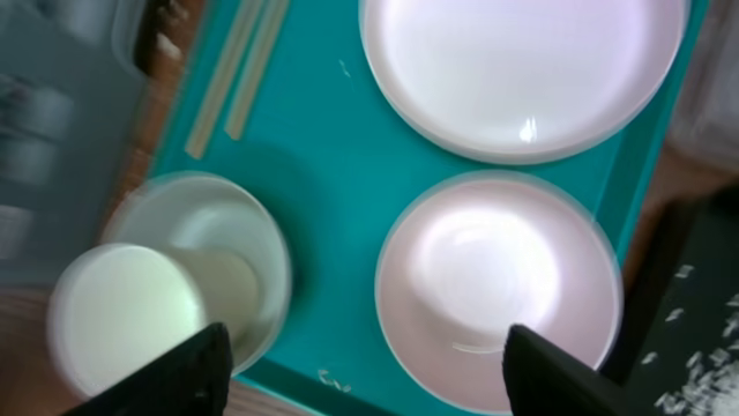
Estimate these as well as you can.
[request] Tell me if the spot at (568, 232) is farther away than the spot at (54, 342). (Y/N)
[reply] N.
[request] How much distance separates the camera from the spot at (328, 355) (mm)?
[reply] About 248 mm.
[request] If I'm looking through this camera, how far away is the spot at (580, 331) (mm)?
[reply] About 192 mm.
